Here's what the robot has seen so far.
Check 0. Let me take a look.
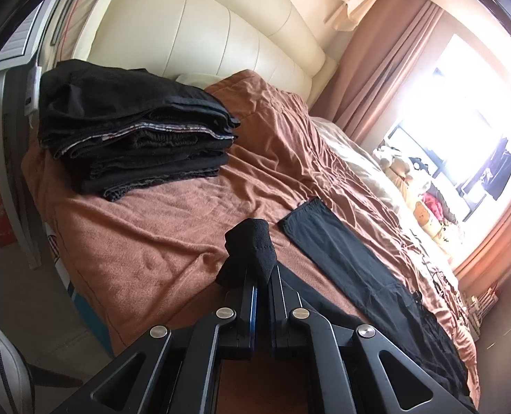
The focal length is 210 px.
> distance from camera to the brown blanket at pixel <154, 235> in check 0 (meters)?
0.215
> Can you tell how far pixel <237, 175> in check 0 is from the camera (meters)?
0.415
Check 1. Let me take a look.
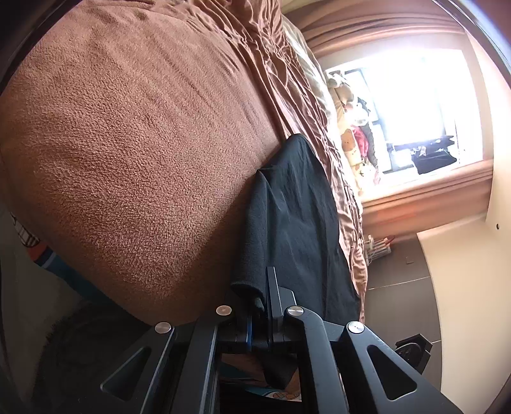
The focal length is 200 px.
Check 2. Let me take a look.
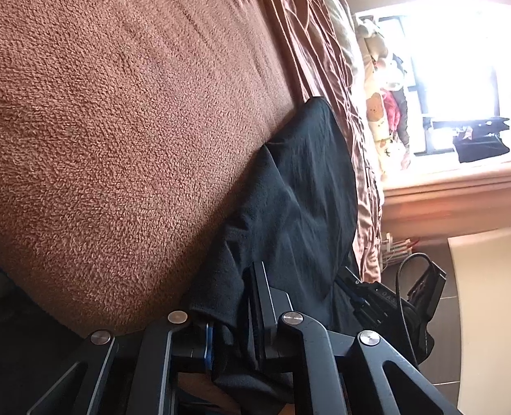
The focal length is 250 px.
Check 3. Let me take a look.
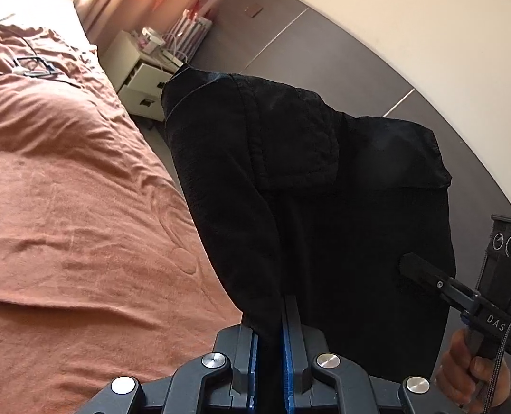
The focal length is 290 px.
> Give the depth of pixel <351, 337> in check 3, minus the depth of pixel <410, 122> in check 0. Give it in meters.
-1.648
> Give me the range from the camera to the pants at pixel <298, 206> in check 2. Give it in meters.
0.195
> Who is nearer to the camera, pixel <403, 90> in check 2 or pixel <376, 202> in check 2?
pixel <376, 202> in check 2
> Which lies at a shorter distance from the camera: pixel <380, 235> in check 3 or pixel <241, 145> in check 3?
pixel <241, 145> in check 3
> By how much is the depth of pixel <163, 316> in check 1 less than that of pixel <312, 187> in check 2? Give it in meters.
0.136
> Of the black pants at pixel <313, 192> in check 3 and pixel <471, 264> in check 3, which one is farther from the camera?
pixel <471, 264> in check 3
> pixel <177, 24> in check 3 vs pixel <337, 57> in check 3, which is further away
pixel <177, 24> in check 3
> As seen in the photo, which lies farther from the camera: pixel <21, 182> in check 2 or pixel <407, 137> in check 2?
pixel <407, 137> in check 2
